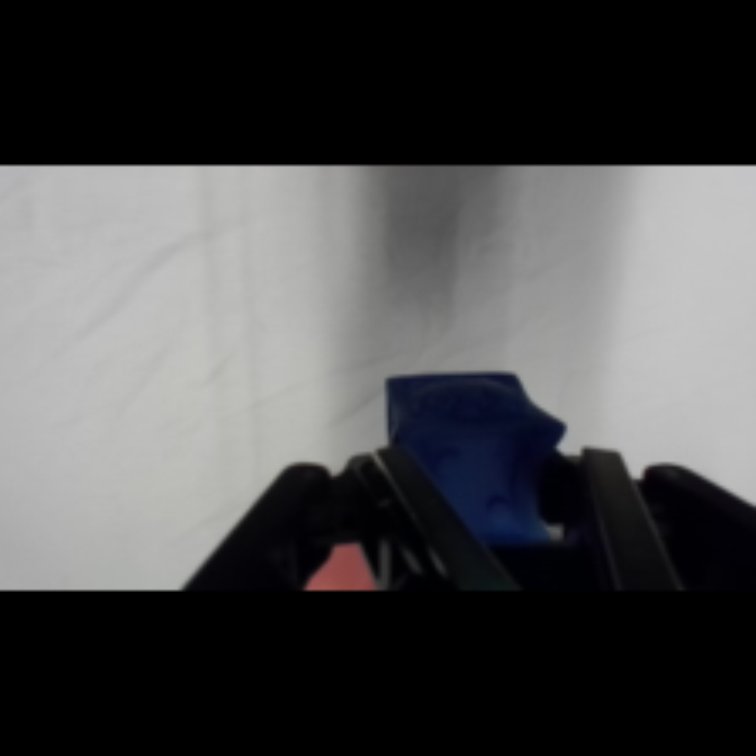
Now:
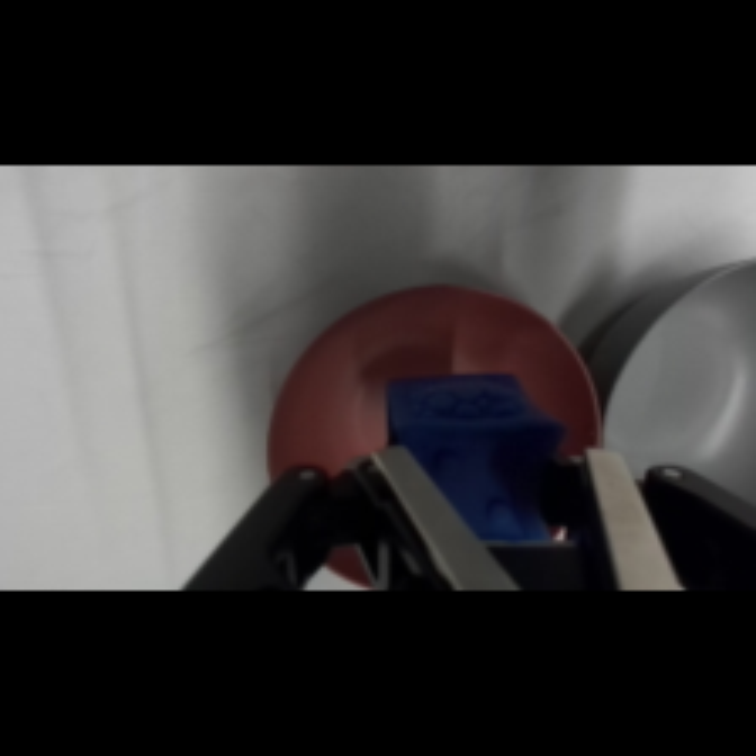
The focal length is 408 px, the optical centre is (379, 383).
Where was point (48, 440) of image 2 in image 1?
[123, 561]
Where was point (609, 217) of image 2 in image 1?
hidden
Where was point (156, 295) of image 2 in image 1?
[184, 492]
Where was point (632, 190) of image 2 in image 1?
hidden
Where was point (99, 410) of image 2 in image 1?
[151, 547]
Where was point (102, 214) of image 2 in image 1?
[159, 454]
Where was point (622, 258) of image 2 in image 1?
hidden
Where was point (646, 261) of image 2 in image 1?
hidden
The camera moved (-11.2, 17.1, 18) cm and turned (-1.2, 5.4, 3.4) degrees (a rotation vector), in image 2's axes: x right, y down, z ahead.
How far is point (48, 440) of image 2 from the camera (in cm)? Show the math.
In image 1: (123, 561)
Lens distortion: small
With the camera's turn undone = (123, 561) rotated by (1.2, -5.4, -3.4) degrees = (81, 579)
Disparity in y = 579 - 440 = 139 px
Pixels from centre = 579 - 383 = 196 px
Depth = (focal length * move down - pixels from centre * move ahead) / disparity = (408 * 17.1 - 196 * 18) / 139 = (6976.8 - 3528) / 139 = 3448.8 / 139 = 24.8 cm
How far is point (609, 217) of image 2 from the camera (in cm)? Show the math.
In image 1: hidden, so can't triangulate
Estimated depth ≈ 24.7 cm
